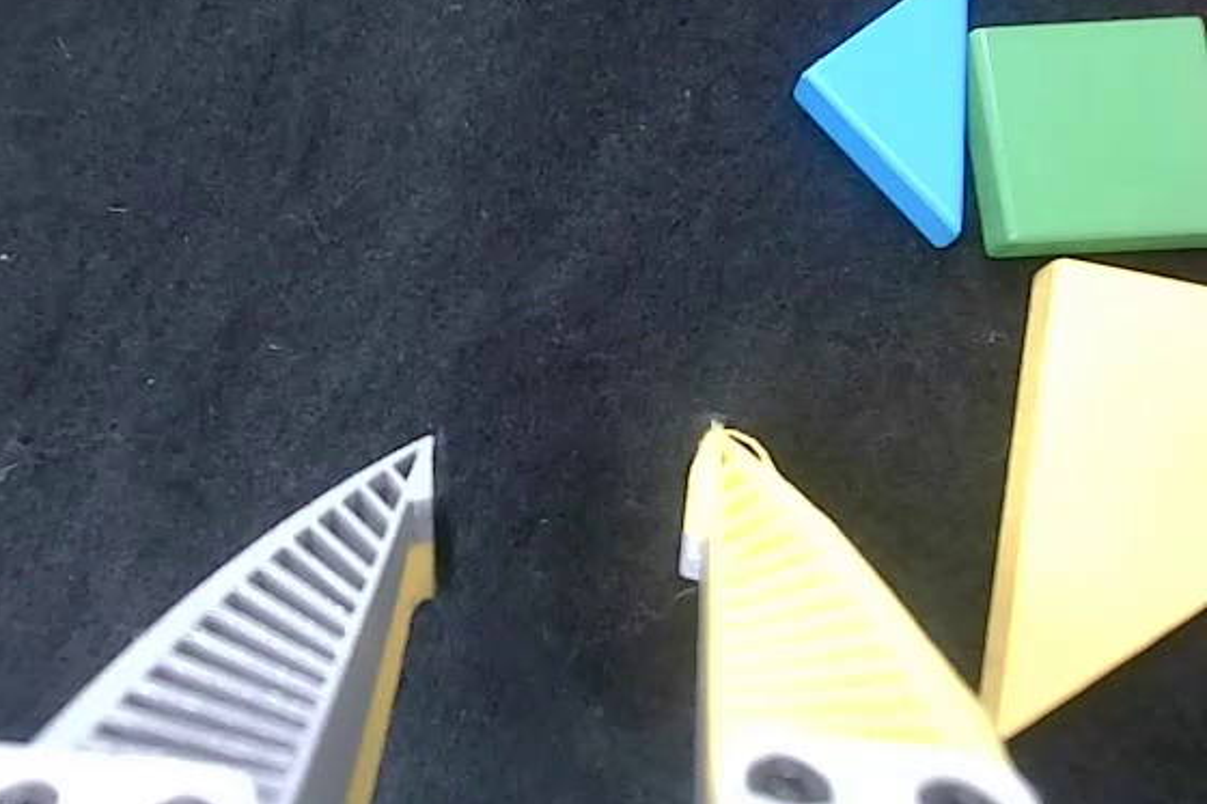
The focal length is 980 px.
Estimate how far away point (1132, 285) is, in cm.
14.0
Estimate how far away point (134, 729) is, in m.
0.08
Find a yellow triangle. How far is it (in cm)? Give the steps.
Position in the image: (1098, 479)
Endpoints: (1087, 687), (1139, 272)
Apparent span = sqrt((1139 - 1087)**2 + (687 - 272)**2) = 418 px
Physical span ~ 5.8 cm
Distance = focal length * physical span / apparent span = 980 * 5.8 / 418 = 13.6 cm
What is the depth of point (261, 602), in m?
0.10
